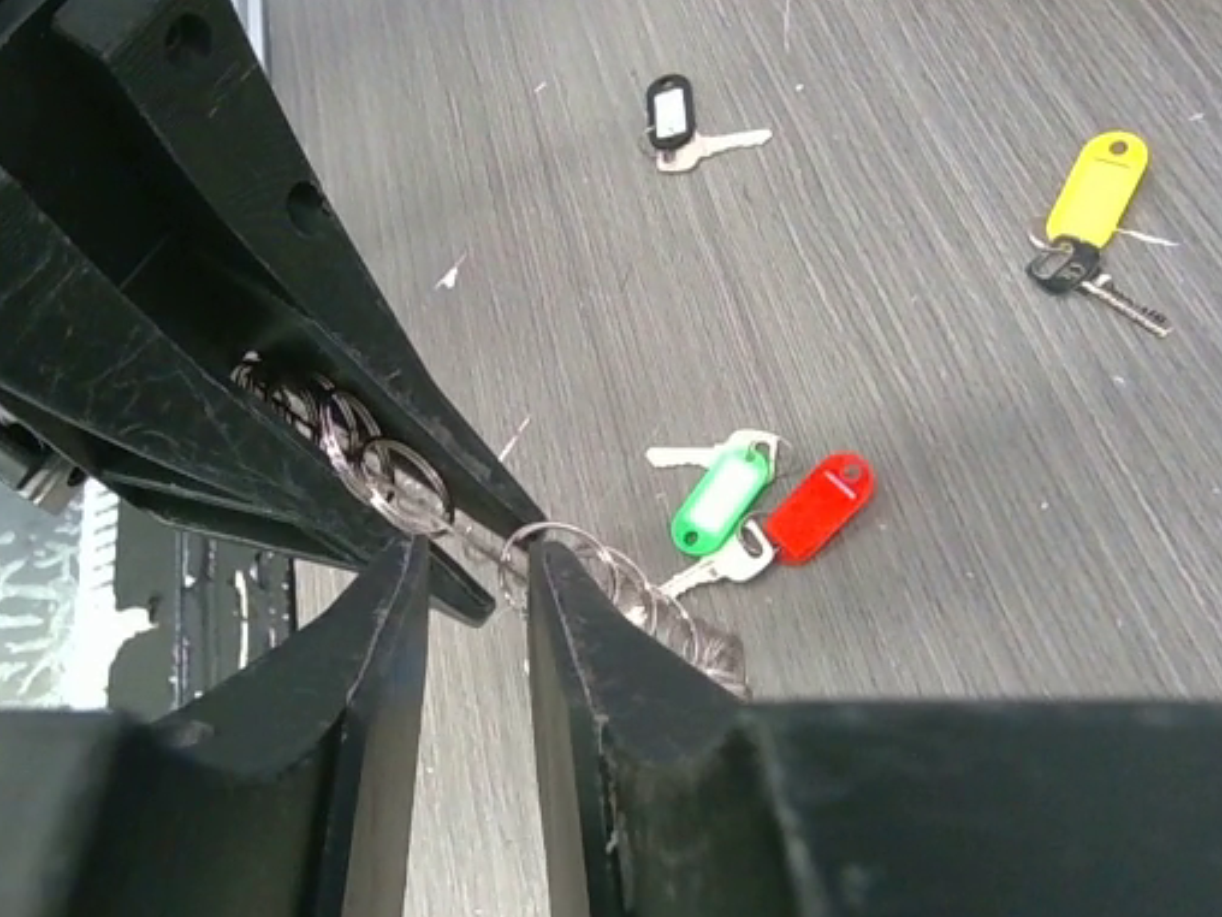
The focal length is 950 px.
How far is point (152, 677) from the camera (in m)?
0.448
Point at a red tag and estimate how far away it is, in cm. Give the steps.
Position in the image: (835, 489)
Edge pixels: (777, 549), (865, 461)
Apparent span = sqrt((865 - 777)**2 + (549 - 461)**2) = 124 px
Real span ~ 4.6 cm
Depth = focal length * real span / apparent span = 950 * 4.6 / 124 = 35.2 cm
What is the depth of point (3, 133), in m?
0.127
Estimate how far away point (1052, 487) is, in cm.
32.8
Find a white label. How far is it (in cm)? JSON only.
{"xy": [672, 121], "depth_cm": 45.6}
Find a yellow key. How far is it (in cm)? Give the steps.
Position in the image: (1110, 169)
Edge pixels: (1076, 236), (1127, 132)
Apparent span = sqrt((1127 - 1076)**2 + (236 - 132)**2) = 116 px
Real span ~ 4.4 cm
Depth = focal length * real span / apparent span = 950 * 4.4 / 116 = 36.0 cm
